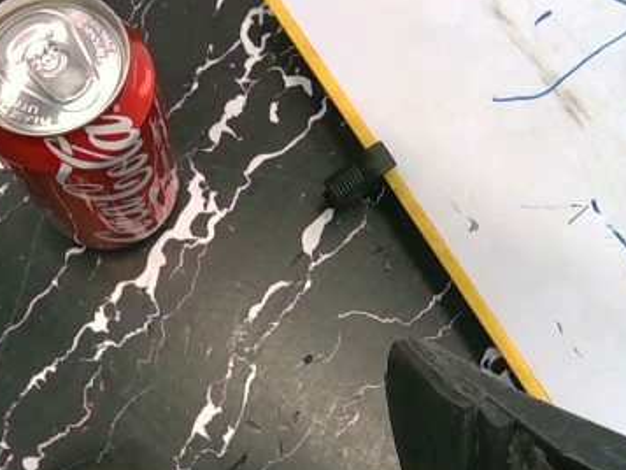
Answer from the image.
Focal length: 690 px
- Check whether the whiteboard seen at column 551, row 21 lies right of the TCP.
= yep
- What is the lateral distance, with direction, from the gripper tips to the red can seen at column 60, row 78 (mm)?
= 43 left
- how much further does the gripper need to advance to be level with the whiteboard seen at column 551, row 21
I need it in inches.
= 6.3
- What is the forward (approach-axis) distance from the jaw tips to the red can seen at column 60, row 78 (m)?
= 0.106
